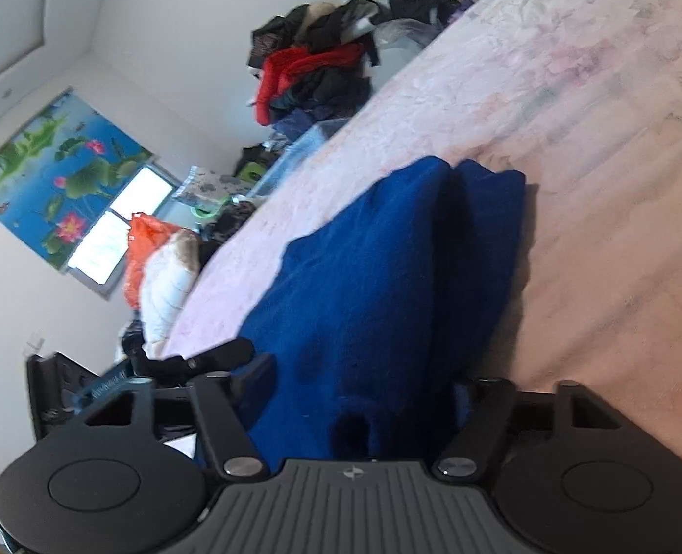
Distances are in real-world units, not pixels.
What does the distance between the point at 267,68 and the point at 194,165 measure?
1.504 metres

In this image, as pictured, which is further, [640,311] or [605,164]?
[605,164]

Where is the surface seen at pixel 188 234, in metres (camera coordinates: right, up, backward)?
(-0.490, 0.134, -1.101)

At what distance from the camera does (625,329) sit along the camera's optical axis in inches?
3.54

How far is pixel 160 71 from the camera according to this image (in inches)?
97.28

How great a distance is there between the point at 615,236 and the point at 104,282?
2.660 meters

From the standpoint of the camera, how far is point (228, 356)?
0.715 ft

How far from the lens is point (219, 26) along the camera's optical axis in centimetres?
207.1

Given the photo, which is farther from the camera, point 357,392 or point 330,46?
point 330,46

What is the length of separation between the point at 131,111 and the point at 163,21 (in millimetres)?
850

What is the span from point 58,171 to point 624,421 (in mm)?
3076

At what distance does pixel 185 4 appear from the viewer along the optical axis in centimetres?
195.1

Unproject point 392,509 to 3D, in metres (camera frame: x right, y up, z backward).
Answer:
(0.008, -0.035, -0.047)

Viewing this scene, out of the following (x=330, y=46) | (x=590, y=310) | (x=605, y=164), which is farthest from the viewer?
(x=330, y=46)

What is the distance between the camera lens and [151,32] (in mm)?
2175

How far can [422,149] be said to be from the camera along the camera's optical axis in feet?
0.997

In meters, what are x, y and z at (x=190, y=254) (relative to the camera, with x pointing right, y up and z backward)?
(-0.448, 0.065, -1.025)

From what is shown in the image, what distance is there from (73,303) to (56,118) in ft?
5.153

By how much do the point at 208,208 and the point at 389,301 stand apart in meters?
2.502

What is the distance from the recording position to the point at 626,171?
0.114 metres

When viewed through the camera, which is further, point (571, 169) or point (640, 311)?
point (571, 169)

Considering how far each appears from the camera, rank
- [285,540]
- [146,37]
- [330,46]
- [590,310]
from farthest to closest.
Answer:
1. [146,37]
2. [330,46]
3. [590,310]
4. [285,540]

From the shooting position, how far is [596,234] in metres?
0.117
